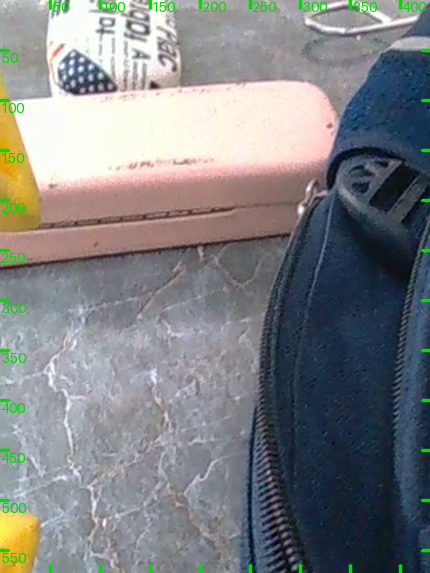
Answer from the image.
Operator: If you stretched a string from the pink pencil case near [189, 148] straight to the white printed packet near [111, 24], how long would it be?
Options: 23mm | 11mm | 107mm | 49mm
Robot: 107mm
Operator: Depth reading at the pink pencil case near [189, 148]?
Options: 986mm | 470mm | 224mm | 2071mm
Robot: 224mm
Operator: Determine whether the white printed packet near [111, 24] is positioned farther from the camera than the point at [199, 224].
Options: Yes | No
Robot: Yes
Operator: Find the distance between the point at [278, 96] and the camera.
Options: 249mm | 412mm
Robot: 249mm
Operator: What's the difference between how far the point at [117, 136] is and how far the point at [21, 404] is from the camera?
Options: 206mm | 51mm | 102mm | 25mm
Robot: 51mm
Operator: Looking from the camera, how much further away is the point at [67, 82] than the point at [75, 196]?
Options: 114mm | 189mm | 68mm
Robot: 68mm
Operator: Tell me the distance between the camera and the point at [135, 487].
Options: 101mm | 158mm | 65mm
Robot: 158mm
